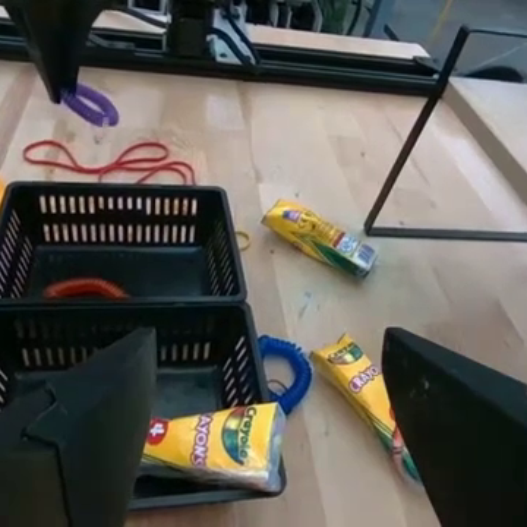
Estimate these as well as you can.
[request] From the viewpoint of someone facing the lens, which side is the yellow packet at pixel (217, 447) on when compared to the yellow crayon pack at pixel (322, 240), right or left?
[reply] Right.
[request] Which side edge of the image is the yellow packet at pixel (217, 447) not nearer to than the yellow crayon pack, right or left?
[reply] Right.
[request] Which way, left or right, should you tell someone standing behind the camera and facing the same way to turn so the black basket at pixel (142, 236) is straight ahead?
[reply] Left.
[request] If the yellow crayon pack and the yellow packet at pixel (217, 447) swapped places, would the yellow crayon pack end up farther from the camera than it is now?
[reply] No.
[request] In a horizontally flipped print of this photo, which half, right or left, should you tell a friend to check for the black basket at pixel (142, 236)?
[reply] Right.
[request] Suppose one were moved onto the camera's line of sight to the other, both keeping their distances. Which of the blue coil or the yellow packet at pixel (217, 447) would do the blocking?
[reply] The yellow packet.
